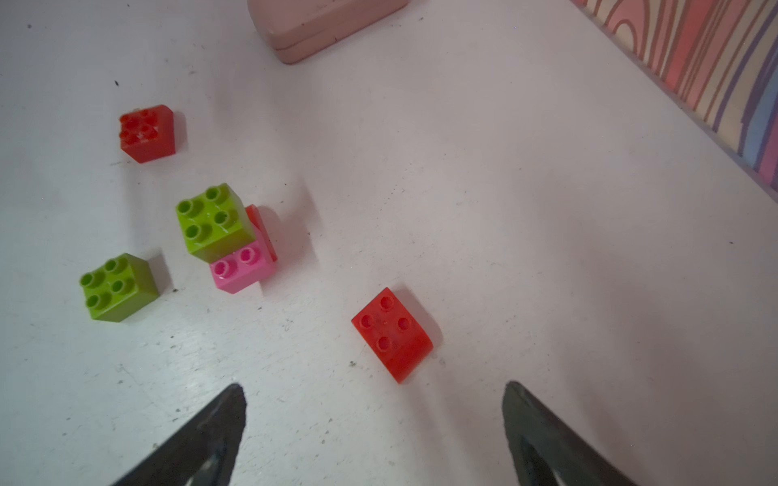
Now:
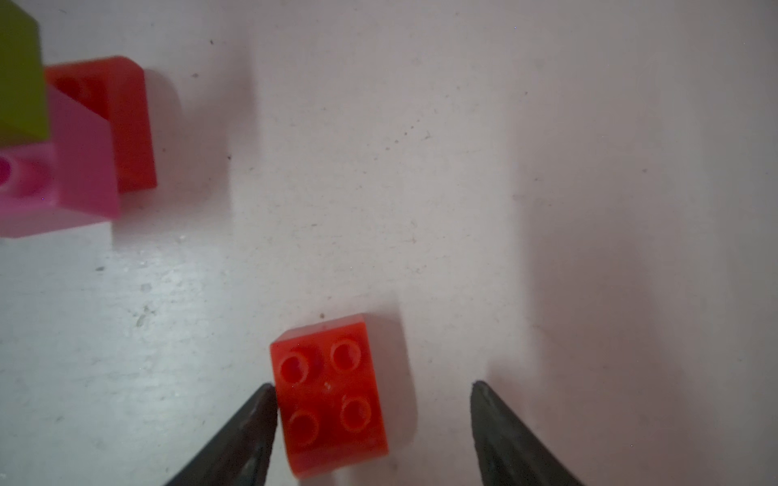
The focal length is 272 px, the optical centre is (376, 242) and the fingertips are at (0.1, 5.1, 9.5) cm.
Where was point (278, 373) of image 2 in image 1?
[360, 325]
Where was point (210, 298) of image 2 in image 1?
[318, 304]
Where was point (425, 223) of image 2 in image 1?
[416, 231]
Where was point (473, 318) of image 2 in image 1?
[457, 270]
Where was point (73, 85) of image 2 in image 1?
[250, 216]
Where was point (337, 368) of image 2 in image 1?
[385, 309]
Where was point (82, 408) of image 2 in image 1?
[268, 383]
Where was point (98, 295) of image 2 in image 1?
[262, 322]
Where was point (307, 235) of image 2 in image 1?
[358, 257]
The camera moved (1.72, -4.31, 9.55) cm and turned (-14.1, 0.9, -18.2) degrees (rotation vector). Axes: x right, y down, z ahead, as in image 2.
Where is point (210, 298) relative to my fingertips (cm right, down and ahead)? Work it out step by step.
Same point in image 1: (318, 304)
Lens distortion: small
Without the rotation = (318, 304) rotated by (14.1, -0.9, 18.2) degrees = (309, 216)
Disparity in x = 309 - 210 = 99 px
Pixels from centre = 309 - 376 = -67 px
Depth = (focal length · move right - pixels from centre · move ahead) / disparity = (272 · 1.72 - (-67) · 9.55) / 99 = (467.84 - (-639.85)) / 99 = 1107.69 / 99 = 11.2 cm
Right of the camera ≈ -6.8 cm
Down from the camera ≈ 2.1 cm
From the fingertips = (right, down, depth) - fingertips = (-6.8, 2.1, 11.2) - (0.1, 5.1, 9.5) = (-6.9, -3.0, 1.7) cm
Would the fingertips close on that exact spot? no
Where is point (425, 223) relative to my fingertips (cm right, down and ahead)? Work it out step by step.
Same point in image 1: (416, 231)
Lens distortion: small
Without the rotation = (416, 231) rotated by (14.1, -0.9, 18.2) degrees = (425, 176)
Disparity in y = 176 - 223 = -47 px
Pixels from centre = 176 - 242 = -66 px
Depth = (focal length · move down - pixels from centre · move ahead) / disparity = (272 · (-4.31) - (-66) · 9.55) / (-47) = (-1172.32 - (-630.3)) / (-47) = -542.02 / (-47) = 11.5 cm
Right of the camera = (x - centre x) · depth / focal length = (425 - 376) · 11.5 / 272 = 2.1 cm
Down from the camera = (y - centre y) · depth / focal length = (223 - 242) · 11.5 / 272 = -0.8 cm
From the fingertips = (right, down, depth) - fingertips = (2.1, -0.8, 11.5) - (0.1, 5.1, 9.5) = (2.0, -5.9, 2.0) cm
Would the fingertips close on that exact spot? no
